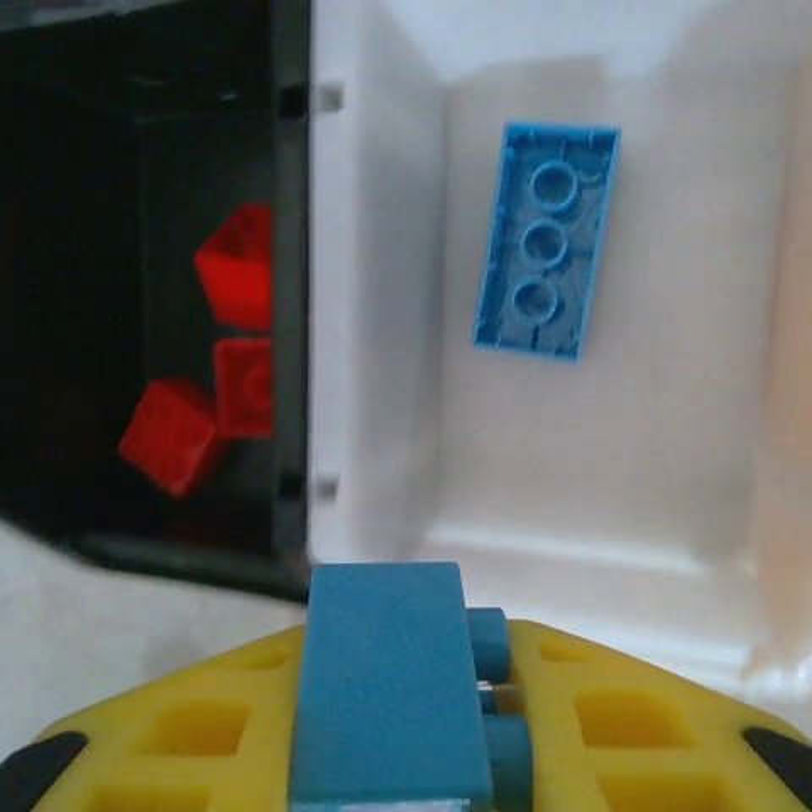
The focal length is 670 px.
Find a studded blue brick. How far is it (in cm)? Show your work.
Position in the image: (389, 728)
Endpoints: (300, 688), (476, 686)
Apparent size = sqrt((476 - 300)**2 + (688 - 686)**2) = 176 px
True size ~ 1.9 cm
Distance from the camera = focal length * true size / apparent size = 670 * 1.9 / 176 = 7.2 cm
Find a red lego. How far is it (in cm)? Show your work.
Position in the image: (171, 440)
Endpoints: (146, 475), (205, 392)
Apparent size = sqrt((205 - 146)**2 + (475 - 392)**2) = 102 px
True size ~ 3.7 cm
Distance from the camera = focal length * true size / apparent size = 670 * 3.7 / 102 = 24.3 cm
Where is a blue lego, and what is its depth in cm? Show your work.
Position in the image: (559, 170)
Endpoints: (528, 353), (564, 126)
Apparent size = sqrt((564 - 528)**2 + (353 - 126)**2) = 230 px
True size ~ 6.4 cm
Distance from the camera = focal length * true size / apparent size = 670 * 6.4 / 230 = 18.6 cm
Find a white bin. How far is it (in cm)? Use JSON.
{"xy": [670, 498], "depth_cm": 20.7}
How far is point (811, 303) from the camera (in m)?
0.157
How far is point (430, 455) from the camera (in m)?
0.219
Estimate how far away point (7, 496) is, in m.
0.211
